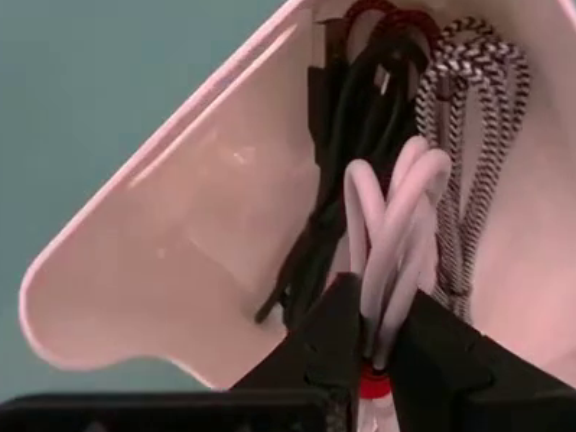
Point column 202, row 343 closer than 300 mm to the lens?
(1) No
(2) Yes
2
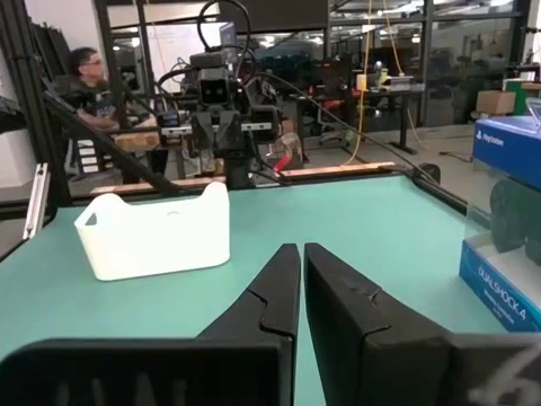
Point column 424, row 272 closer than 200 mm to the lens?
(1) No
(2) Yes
1
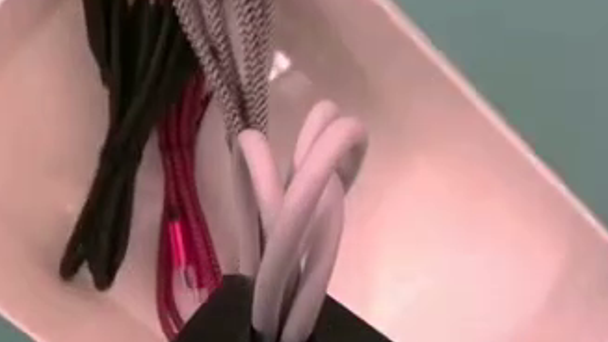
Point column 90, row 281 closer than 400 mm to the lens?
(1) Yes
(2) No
1
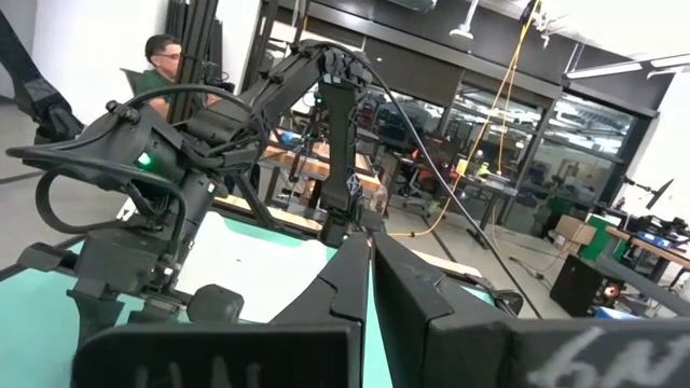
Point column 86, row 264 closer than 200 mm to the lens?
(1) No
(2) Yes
1
